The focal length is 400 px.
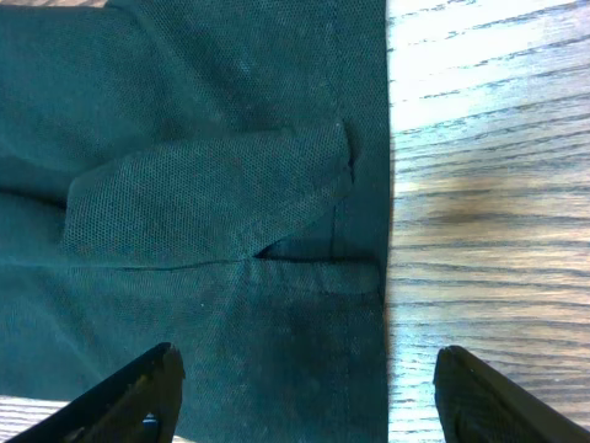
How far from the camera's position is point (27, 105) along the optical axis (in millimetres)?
167

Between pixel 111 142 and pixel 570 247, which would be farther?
pixel 111 142

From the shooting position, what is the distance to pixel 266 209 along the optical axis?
5.84 inches

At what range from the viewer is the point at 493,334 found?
0.453 feet

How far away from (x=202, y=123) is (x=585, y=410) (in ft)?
0.56

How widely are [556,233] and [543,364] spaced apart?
1.84 inches

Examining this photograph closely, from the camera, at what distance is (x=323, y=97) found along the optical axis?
141 millimetres

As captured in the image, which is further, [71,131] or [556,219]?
[71,131]

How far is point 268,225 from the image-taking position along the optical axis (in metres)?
0.15

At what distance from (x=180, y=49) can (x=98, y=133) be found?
0.05m

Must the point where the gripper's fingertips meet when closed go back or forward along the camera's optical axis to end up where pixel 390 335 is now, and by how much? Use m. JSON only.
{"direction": "forward", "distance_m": 0.054}

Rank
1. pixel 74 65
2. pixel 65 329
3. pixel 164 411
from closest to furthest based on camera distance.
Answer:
pixel 164 411
pixel 74 65
pixel 65 329

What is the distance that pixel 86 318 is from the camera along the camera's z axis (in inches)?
7.07

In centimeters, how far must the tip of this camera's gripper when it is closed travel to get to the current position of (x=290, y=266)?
5.9

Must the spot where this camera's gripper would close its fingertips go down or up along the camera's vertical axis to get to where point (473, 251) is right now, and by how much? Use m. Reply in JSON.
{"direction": "up", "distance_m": 0.024}

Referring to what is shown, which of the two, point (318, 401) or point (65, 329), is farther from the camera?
point (65, 329)

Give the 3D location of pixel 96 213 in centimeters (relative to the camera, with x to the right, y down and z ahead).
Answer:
(-7.7, -0.3, 15.7)

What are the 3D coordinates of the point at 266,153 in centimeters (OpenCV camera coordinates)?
(-1.0, -2.5, 14.4)

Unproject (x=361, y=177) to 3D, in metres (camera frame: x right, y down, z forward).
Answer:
(0.024, -0.016, 0.141)

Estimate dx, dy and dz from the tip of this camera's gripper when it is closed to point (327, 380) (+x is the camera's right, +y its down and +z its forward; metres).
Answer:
(0.010, 0.027, 0.060)

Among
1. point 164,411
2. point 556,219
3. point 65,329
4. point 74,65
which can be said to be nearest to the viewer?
point 164,411

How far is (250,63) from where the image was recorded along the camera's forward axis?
0.14 metres

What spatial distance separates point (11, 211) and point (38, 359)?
0.07 metres

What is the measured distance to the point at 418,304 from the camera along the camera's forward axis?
144mm

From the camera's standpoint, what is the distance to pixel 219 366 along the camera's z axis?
0.16 metres

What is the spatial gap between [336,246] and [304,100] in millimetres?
54

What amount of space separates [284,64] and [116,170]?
76 mm
